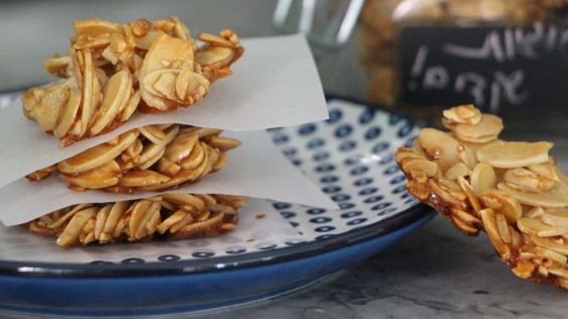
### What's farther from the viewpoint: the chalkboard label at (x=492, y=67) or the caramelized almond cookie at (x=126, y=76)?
the chalkboard label

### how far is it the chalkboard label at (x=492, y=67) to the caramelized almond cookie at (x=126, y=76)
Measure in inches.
6in

